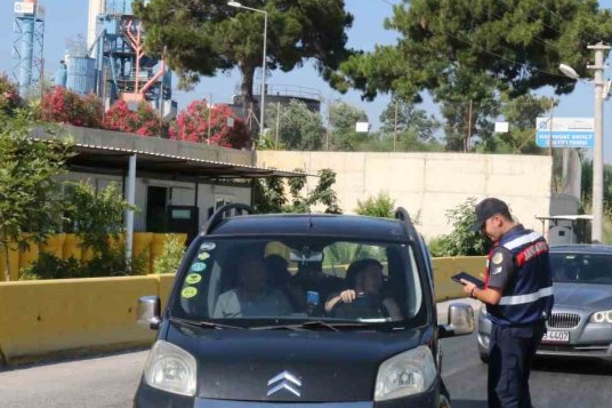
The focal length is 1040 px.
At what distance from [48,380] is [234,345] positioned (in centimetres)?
610

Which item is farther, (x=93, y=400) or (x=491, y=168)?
(x=491, y=168)

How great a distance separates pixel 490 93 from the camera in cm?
4726

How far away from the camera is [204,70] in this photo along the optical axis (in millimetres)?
49717

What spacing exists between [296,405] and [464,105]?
39.6 metres

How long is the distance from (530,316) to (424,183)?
1296 inches

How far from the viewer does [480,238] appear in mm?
35215

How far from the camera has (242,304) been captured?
19.5ft

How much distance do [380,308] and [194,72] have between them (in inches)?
1777

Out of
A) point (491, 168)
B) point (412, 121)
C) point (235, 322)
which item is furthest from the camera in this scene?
point (412, 121)

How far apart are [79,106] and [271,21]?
497 inches

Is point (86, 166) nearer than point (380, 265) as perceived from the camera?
No

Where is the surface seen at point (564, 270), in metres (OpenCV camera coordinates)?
(3.41, 0.87, 13.53)

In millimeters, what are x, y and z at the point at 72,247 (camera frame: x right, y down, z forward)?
(-4541, 853, 20719)

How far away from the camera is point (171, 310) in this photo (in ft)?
19.4

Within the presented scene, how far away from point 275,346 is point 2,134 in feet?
41.2

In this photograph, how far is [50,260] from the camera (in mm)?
17920

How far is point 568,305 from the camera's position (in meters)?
11.9

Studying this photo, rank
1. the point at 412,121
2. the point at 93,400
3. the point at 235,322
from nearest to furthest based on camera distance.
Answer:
the point at 235,322, the point at 93,400, the point at 412,121

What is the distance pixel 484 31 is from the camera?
48175 mm

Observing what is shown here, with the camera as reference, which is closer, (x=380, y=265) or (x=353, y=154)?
(x=380, y=265)

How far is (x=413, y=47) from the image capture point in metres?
49.6

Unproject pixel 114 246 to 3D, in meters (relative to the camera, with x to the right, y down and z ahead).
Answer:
(-3.50, 0.78, 19.46)
